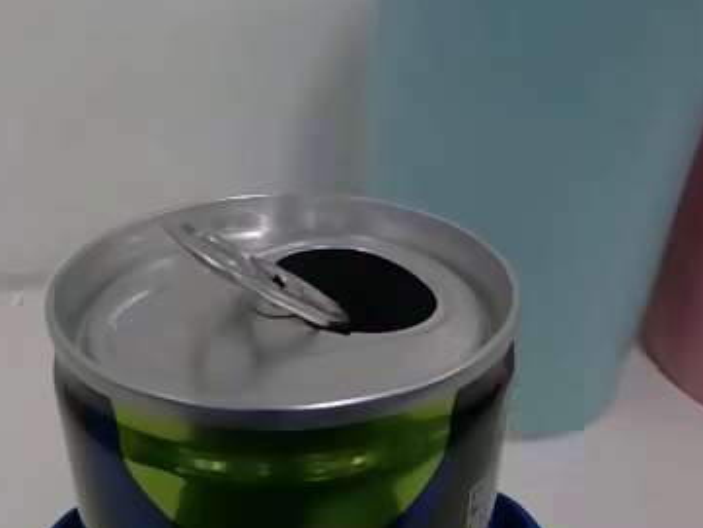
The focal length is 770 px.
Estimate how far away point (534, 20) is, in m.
0.28
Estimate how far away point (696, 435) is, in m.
0.38
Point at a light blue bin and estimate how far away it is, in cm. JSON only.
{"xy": [571, 108], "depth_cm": 29.2}
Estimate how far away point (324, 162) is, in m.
0.47
